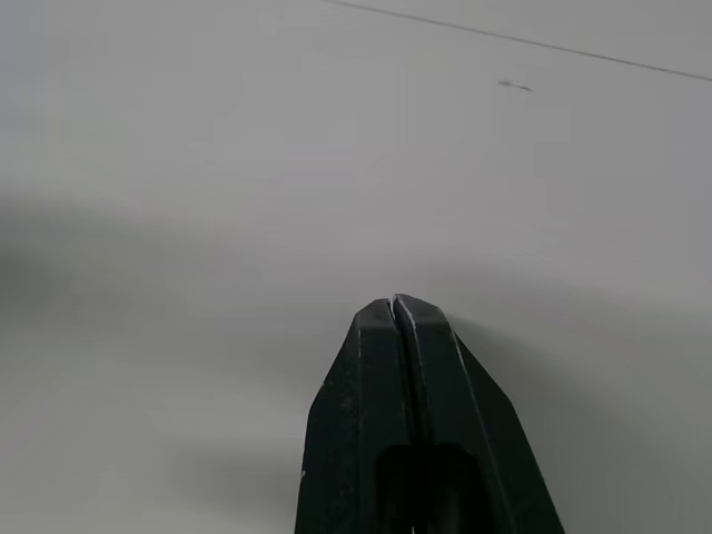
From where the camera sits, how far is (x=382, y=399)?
0.204ft

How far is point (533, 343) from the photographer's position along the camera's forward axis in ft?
0.316

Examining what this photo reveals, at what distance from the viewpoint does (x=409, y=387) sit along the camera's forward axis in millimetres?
67

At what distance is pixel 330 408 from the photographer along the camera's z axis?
0.064 m

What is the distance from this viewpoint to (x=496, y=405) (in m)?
0.064

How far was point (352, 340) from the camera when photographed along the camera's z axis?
0.242 ft

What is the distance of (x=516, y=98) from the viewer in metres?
0.139

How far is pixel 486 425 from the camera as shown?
0.201 feet

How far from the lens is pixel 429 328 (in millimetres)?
73
